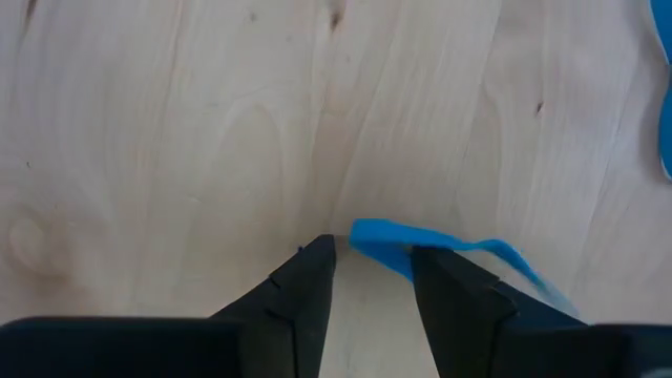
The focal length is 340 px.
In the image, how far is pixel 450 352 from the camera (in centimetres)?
7.6

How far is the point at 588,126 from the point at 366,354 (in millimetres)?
89

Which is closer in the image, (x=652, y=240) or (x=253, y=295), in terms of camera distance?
(x=253, y=295)

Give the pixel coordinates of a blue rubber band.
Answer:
[395,235]

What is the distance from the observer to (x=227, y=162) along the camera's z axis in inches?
3.68

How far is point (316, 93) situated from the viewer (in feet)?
0.30

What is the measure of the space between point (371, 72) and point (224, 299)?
76 mm

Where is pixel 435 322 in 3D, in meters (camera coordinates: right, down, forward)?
(0.024, 0.033, 0.085)

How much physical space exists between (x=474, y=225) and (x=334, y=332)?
0.165 feet

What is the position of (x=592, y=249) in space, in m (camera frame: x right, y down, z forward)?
(0.072, 0.016, 0.096)

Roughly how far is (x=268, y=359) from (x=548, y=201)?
0.279 feet

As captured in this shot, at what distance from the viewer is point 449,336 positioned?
7.7cm

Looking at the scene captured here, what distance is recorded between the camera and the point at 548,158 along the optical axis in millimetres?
91

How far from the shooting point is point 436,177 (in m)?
0.09

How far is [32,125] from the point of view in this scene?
0.09m

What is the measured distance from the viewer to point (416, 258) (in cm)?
9.6
